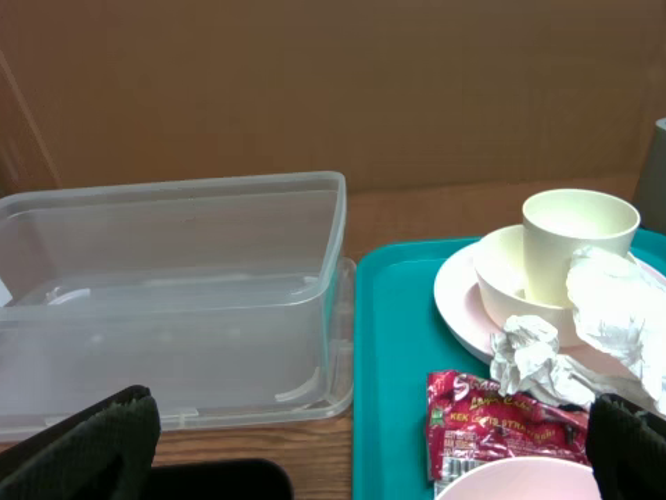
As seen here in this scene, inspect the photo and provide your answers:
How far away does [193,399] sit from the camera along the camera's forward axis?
0.323m

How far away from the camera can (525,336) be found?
254 millimetres

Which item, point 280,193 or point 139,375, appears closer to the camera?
point 139,375

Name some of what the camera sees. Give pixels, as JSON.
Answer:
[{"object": "smooth cup", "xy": [579, 228]}]

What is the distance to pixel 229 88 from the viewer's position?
0.565m

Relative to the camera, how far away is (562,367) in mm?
236

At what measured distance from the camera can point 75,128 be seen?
1.989 ft

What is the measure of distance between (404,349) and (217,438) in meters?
0.142

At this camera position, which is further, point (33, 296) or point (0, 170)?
point (0, 170)

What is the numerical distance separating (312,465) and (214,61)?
0.469 meters

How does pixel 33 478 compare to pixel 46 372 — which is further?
pixel 46 372

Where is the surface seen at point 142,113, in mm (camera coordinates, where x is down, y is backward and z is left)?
(-172, -589, 238)

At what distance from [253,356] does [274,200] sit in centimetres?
16.7

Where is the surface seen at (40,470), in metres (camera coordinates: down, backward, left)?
(0.031, -0.067, 0.041)

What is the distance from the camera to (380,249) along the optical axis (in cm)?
43.8

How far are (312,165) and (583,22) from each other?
1.198 feet

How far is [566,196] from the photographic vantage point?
324 mm

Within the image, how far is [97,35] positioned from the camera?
1.797ft
